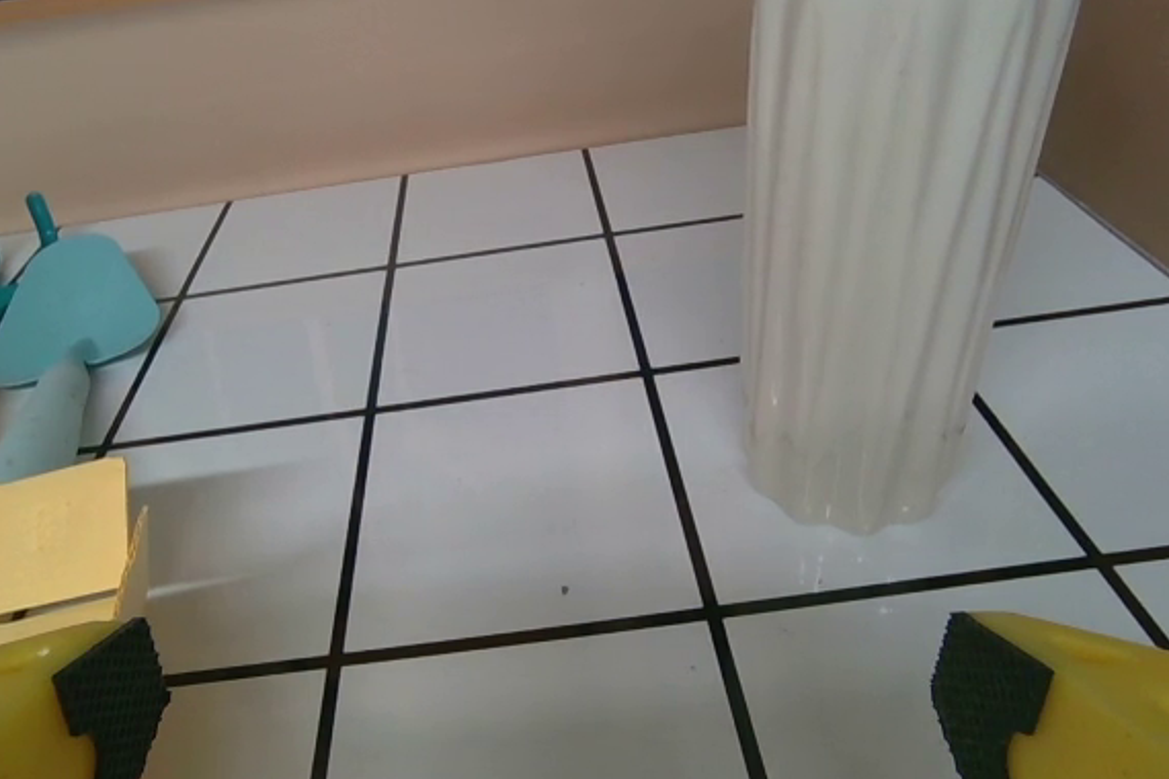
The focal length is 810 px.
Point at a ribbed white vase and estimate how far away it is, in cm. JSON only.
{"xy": [909, 191], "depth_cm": 15.9}
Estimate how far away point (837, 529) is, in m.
0.224
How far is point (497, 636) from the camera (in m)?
0.212
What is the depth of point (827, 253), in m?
0.174
